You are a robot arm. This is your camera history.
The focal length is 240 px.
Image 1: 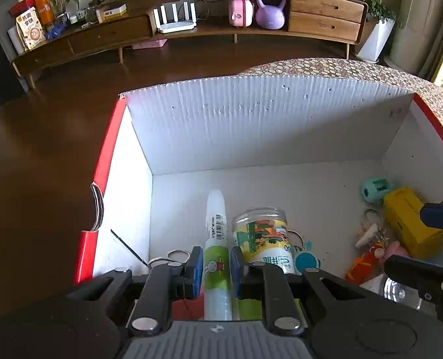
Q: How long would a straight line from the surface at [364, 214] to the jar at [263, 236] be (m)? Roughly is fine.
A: 0.13
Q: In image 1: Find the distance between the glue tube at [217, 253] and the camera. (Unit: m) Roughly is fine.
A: 0.15
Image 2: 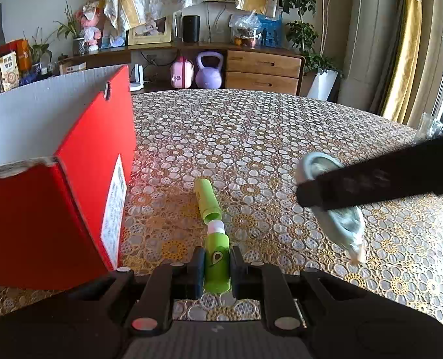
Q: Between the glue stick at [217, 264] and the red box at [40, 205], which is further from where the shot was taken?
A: glue stick
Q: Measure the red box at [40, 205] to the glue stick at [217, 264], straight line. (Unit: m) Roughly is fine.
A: 0.10
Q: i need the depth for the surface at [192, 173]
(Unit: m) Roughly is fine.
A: 0.26
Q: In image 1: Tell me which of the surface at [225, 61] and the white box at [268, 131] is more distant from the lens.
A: surface at [225, 61]
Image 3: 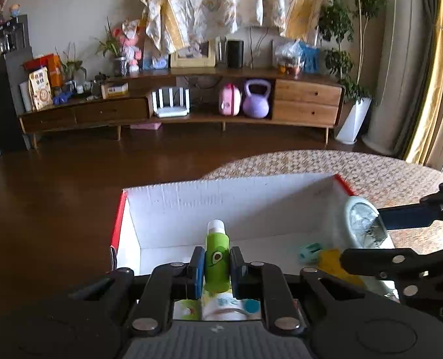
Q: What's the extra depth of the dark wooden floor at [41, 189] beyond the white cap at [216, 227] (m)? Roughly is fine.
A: 1.10
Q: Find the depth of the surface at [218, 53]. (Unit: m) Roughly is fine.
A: 1.64
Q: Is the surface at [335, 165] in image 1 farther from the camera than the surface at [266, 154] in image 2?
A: No.
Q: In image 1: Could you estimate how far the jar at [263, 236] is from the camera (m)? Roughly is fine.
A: 0.17
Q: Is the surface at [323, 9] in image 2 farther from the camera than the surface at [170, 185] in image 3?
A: Yes.
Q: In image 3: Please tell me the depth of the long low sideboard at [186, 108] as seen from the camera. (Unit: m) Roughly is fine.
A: 1.69
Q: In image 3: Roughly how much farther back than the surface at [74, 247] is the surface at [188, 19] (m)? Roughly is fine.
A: 0.49
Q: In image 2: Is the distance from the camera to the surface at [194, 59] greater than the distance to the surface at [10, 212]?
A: Yes.
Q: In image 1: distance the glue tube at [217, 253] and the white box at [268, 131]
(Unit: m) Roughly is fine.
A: 0.12
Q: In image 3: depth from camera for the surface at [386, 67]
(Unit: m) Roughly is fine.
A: 1.40
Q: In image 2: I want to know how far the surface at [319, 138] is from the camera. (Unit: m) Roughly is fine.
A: 0.36
